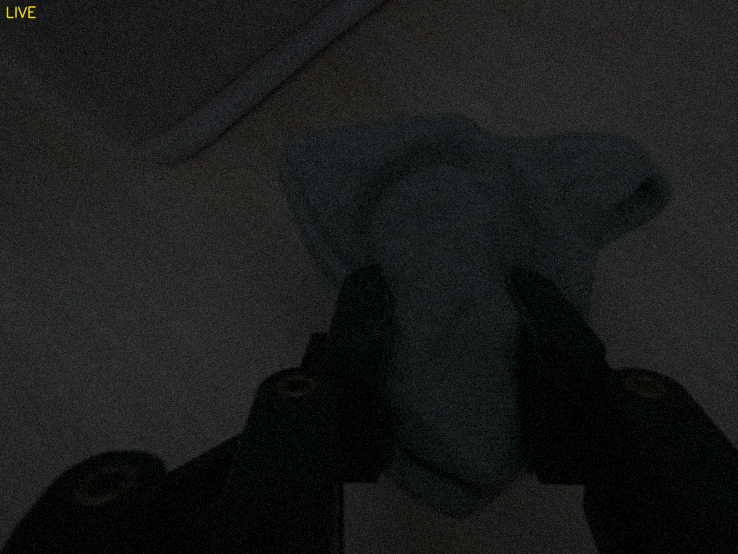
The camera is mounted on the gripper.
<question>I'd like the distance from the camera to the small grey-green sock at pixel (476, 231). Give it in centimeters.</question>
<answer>9.1 centimetres.</answer>
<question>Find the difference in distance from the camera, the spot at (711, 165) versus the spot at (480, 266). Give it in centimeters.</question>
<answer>6.6 centimetres.</answer>
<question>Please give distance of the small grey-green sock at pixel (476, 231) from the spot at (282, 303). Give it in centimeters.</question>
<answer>7.9 centimetres.</answer>
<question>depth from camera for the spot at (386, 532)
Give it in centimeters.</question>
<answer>13.7 centimetres.</answer>
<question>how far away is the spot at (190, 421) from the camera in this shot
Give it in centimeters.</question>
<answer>14.7 centimetres.</answer>
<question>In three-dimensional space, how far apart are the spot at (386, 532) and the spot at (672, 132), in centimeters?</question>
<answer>15.2 centimetres.</answer>
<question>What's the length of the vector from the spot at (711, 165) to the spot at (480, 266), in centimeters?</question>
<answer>11.7 centimetres.</answer>
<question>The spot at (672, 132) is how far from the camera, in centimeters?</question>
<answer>15.7 centimetres.</answer>
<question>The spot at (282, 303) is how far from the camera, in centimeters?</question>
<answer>15.3 centimetres.</answer>
